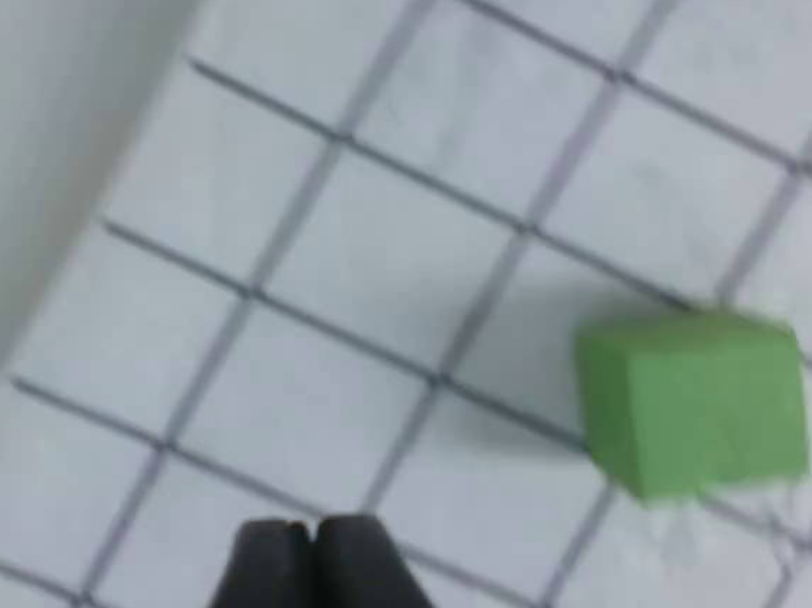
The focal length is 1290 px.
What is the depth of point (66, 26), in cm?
26.9
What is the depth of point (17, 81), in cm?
27.0
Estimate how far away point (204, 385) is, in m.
0.285
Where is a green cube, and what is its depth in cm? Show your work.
Position in the image: (691, 376)
Edges: (584, 416), (802, 392)
Size in the image = √((802 − 584)² + (416 − 392)²) = 219 px
Actual size ≈ 4.5 cm
Distance from the camera = focal length × actual size / size in the image = 1290 × 4.5 / 219 = 26.5 cm
